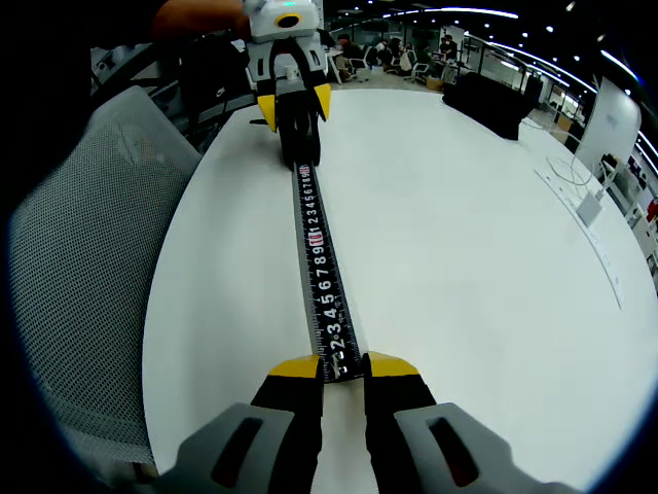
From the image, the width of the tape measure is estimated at 25 mm.
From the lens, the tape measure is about 122 mm away.
